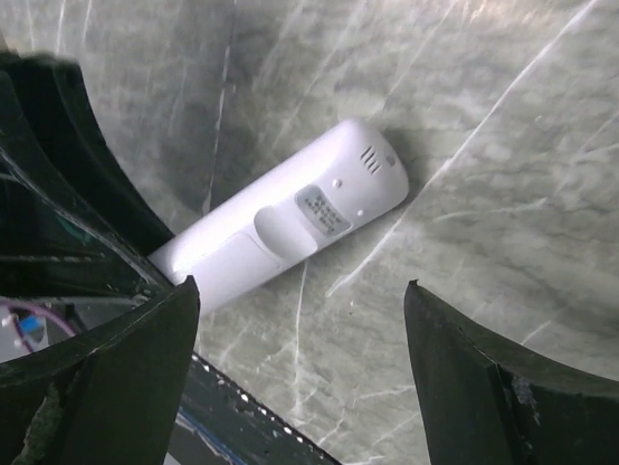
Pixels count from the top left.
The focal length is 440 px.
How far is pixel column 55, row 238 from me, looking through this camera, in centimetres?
19.9
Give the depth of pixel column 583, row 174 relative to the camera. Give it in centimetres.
16.0
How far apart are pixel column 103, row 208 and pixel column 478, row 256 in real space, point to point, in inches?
7.1
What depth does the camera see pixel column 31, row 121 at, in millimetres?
203
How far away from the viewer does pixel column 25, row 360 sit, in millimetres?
86
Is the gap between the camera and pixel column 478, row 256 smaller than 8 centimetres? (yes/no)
No
